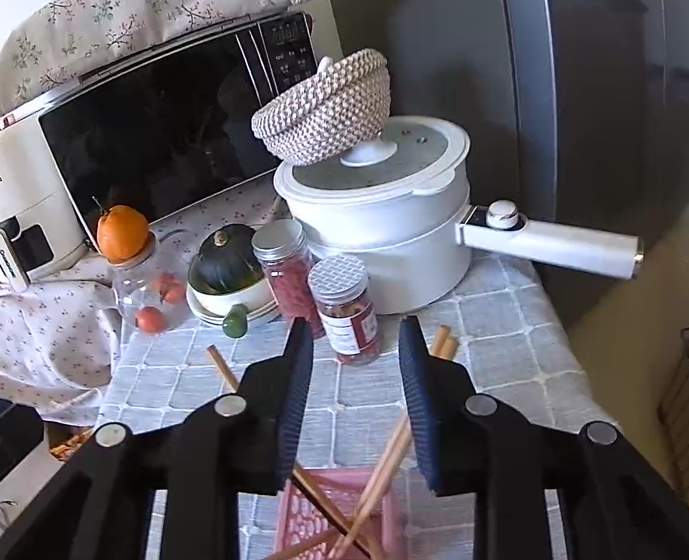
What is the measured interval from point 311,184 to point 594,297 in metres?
0.684

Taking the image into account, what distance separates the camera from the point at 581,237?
368mm

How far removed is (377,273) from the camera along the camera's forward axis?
0.443 metres

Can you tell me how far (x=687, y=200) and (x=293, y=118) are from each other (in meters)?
1.186

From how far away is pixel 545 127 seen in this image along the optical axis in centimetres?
45.9

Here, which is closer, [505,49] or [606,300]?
[505,49]

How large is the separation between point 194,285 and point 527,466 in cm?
52.3

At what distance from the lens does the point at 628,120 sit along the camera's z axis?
0.517 metres

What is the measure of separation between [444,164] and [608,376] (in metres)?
0.587

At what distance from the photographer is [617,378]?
64.2cm

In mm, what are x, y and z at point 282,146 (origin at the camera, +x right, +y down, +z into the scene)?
(-72, -153, 442)

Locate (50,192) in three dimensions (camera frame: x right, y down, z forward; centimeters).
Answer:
(-53.5, -13.9, 57.0)

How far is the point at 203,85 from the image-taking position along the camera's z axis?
20.80 inches

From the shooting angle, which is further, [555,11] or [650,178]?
[650,178]

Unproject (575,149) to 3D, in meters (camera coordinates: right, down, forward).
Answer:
(0.330, -0.177, 0.480)

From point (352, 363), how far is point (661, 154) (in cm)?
79.2

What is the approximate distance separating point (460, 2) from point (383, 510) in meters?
0.619

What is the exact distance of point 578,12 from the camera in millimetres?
365

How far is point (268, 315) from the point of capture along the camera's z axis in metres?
0.524

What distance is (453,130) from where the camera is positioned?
1.521 ft

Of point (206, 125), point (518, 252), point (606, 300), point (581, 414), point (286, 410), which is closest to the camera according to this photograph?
point (286, 410)

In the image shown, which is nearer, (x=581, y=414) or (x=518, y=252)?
(x=581, y=414)

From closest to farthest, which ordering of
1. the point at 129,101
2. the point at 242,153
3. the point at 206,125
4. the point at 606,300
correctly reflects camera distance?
the point at 129,101
the point at 206,125
the point at 242,153
the point at 606,300
